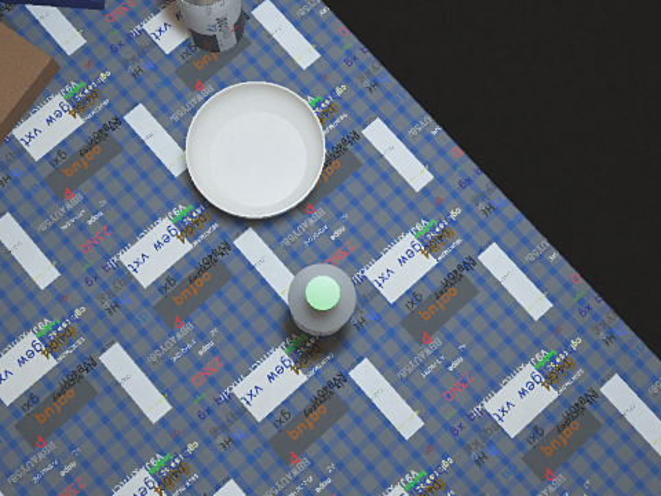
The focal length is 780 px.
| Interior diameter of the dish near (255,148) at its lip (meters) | 0.143 |
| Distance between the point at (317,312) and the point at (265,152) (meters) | 0.227 |
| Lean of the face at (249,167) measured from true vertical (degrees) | 90 |
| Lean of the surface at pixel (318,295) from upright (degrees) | 90 |
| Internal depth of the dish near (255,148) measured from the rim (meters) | 0.040 |
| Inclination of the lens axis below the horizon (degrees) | 81 |
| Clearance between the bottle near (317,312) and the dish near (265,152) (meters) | 0.069 |
